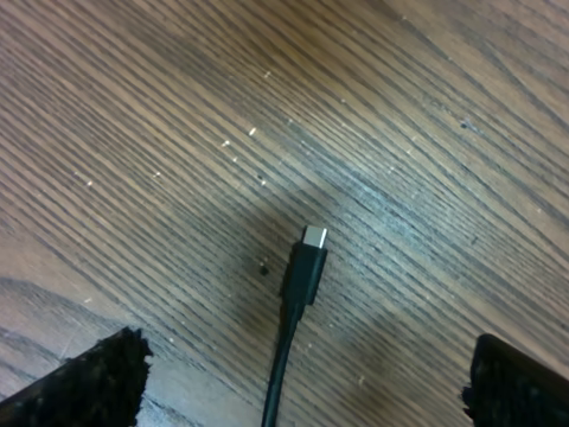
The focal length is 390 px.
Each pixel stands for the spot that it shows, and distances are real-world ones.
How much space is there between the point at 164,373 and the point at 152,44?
12.0 cm

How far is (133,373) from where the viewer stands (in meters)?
0.091

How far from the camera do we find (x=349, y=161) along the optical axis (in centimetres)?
14.2

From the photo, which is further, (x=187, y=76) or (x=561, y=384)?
(x=187, y=76)

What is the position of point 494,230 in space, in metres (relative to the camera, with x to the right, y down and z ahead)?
(0.079, 0.006, 0.138)

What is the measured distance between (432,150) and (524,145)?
0.037 meters

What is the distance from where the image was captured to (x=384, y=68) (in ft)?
0.474

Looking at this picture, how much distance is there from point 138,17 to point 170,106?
37mm

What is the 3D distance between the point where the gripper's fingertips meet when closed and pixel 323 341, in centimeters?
4.4

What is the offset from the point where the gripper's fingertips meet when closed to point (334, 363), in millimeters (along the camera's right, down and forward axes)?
(11, 19, 41)

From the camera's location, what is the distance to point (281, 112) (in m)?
0.144

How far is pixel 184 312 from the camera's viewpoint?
0.139 m

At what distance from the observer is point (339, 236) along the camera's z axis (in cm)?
14.0

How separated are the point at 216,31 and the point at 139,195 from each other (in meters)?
0.068

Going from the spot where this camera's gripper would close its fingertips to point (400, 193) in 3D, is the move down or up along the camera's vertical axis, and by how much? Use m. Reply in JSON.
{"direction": "up", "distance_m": 0.042}

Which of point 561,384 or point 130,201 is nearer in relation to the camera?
point 561,384

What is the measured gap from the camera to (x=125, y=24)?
0.149 meters

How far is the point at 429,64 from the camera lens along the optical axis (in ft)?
0.473

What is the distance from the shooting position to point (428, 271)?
0.137m

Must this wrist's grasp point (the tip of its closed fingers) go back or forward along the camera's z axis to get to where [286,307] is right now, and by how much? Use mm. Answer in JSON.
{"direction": "forward", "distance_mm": 43}

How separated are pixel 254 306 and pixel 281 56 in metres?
0.094

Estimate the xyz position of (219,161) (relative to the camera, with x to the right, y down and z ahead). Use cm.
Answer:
(-2.3, -1.9, 14.3)

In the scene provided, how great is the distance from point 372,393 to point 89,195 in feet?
0.407

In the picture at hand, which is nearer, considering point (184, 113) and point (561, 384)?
point (561, 384)

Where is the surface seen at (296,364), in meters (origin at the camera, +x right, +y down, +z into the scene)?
(0.005, 0.054, 0.137)
